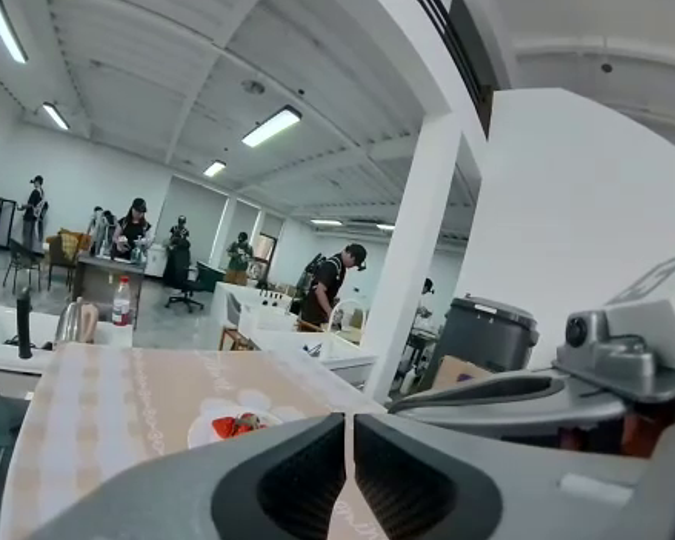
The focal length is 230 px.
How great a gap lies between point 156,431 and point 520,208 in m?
2.620

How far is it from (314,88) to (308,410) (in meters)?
2.602

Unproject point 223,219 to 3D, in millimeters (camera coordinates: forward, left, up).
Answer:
(5060, 2588, 1199)

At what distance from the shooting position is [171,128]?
10.078 feet

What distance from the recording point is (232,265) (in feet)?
15.599

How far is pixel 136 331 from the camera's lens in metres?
2.217

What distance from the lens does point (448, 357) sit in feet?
3.738

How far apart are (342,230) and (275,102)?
3133mm

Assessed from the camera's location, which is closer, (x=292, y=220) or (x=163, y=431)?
(x=163, y=431)

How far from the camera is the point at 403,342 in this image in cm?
152.4

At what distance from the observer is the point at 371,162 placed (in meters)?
2.835

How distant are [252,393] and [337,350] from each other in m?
1.026

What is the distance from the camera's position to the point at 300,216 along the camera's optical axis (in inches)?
210.45

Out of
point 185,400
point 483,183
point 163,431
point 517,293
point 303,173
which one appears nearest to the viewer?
point 163,431

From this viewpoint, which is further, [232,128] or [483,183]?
[232,128]

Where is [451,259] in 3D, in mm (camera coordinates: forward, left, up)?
(4561, -2373, 267)

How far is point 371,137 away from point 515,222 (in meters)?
1.860

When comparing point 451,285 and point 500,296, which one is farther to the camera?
point 451,285

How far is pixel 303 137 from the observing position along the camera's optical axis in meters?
3.048

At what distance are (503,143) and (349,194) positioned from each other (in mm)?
2940

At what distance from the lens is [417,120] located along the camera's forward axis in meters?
2.123

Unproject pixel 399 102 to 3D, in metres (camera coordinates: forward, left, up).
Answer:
(1.942, -0.553, 1.598)

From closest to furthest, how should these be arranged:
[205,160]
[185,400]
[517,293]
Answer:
1. [185,400]
2. [517,293]
3. [205,160]
